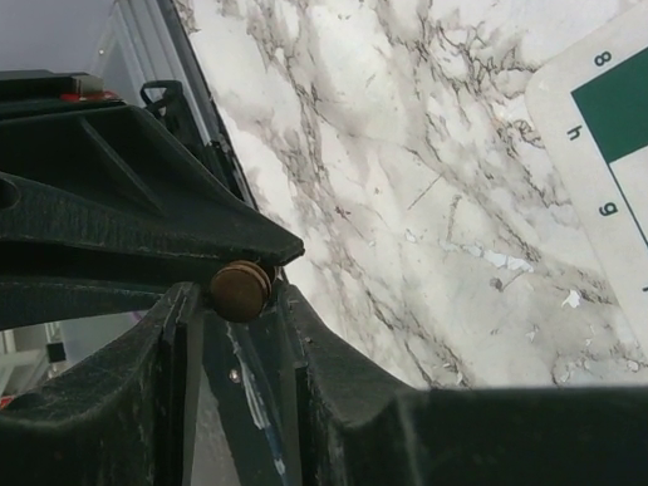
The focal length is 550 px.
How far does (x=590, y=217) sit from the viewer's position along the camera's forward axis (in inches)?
10.17

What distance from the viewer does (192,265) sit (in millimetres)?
148

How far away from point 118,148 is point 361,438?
0.498ft

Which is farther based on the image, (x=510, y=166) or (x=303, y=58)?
(x=303, y=58)

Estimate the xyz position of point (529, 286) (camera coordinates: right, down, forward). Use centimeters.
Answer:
(9.9, 2.1, 28.1)

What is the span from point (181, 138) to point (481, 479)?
1.685 feet

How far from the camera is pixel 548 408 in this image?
0.115 ft

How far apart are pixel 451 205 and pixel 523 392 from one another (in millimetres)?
282

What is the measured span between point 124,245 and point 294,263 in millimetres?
272

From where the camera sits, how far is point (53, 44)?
642 millimetres

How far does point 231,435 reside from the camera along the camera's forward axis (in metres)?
0.47

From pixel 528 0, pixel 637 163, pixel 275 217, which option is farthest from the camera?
pixel 275 217

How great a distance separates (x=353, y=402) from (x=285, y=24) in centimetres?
38.7

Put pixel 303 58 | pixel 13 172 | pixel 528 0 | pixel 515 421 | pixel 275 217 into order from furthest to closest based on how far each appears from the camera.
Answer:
pixel 275 217, pixel 303 58, pixel 528 0, pixel 13 172, pixel 515 421

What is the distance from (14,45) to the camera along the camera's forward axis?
61.8cm

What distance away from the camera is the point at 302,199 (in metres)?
0.40

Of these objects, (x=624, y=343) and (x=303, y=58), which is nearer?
(x=624, y=343)

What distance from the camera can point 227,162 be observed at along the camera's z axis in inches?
18.75

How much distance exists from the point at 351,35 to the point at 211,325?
0.903 ft

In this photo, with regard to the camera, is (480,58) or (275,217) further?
(275,217)

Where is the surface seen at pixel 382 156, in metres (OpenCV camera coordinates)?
(0.035, -0.054, 0.345)

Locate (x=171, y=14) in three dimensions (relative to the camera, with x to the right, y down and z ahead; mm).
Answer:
(-157, -236, 540)

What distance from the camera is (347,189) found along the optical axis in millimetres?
367
